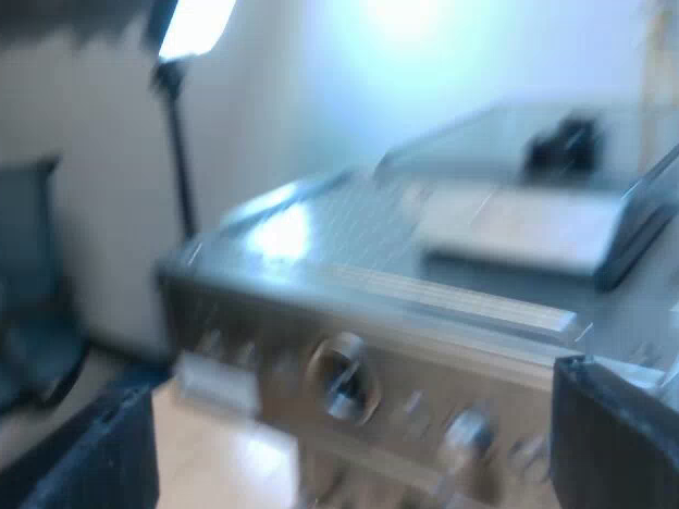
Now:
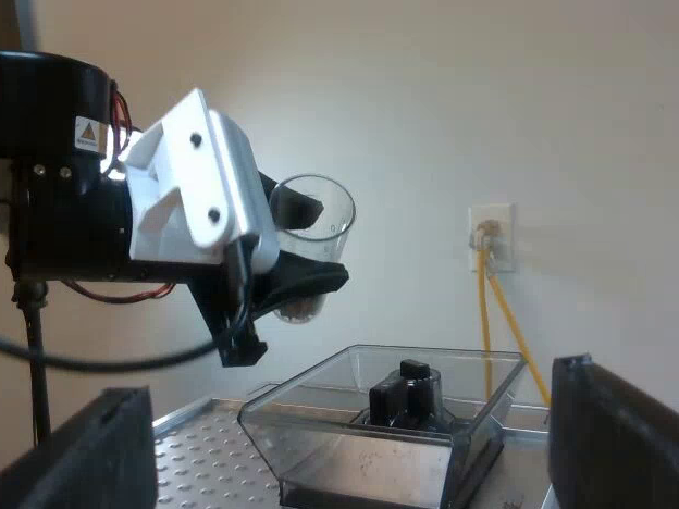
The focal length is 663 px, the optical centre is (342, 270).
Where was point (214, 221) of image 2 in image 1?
out of view
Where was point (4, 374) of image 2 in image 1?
[152, 162]
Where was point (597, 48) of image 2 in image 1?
out of view
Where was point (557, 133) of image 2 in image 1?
out of view
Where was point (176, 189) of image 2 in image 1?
out of view
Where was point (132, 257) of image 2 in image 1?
moved
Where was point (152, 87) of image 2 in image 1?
out of view
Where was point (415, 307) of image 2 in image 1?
[564, 88]
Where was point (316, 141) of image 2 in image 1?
out of view
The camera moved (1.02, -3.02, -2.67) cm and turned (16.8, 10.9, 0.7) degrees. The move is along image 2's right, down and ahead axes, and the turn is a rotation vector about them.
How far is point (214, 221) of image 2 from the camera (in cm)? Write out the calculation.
In image 1: out of view, so can't triangulate
Depth ~ 31.6 cm
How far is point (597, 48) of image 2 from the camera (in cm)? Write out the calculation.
In image 1: out of view, so can't triangulate
Depth ~ 109.1 cm
